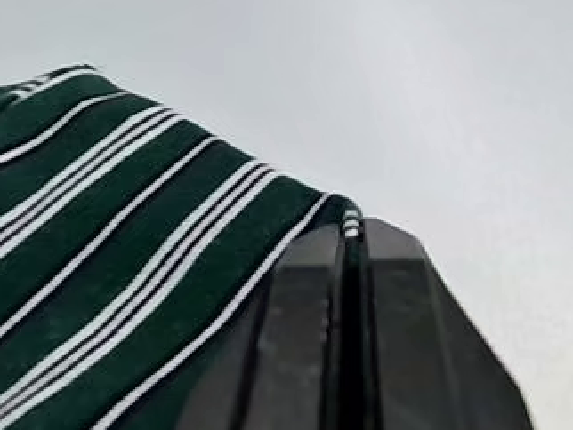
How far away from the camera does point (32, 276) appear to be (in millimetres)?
132

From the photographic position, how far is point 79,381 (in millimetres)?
114

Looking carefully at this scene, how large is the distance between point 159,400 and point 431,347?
2.38 inches

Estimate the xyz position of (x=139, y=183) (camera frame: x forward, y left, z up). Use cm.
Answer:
(14.1, 3.6, 0.8)

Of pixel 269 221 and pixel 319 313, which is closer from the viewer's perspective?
pixel 319 313

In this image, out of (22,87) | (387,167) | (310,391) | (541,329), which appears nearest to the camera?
(310,391)

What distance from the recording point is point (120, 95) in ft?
0.598

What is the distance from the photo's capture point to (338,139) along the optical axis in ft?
0.474

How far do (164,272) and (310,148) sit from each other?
0.049 metres

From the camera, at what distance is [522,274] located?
105mm

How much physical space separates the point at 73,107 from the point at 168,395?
0.108m

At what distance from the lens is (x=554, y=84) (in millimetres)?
134

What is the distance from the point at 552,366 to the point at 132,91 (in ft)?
0.529

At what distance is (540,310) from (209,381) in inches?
2.62

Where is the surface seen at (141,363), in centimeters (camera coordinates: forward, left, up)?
(11.3, 2.7, -2.8)

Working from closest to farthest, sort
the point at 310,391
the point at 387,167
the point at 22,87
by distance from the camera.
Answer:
the point at 310,391, the point at 387,167, the point at 22,87

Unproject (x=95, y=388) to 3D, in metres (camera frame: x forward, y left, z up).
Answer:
(0.113, 0.035, -0.032)

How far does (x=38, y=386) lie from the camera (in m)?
0.116

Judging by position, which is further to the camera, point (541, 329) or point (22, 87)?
point (22, 87)

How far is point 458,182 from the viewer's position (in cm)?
12.3

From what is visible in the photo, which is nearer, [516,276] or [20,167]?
[516,276]

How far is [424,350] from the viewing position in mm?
63

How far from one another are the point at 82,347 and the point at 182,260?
25 millimetres
